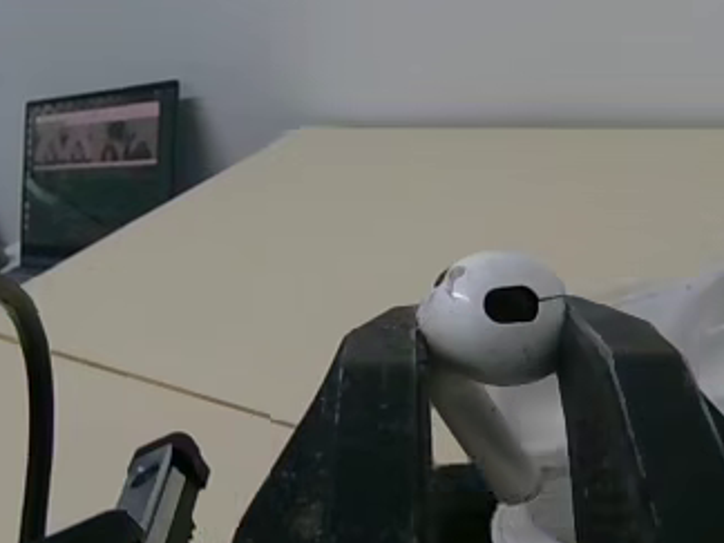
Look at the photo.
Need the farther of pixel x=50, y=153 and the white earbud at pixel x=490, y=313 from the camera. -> Pixel x=50, y=153.
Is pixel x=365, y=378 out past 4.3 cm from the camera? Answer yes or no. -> Yes.
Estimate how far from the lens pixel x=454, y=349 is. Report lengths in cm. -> 9.5 cm.
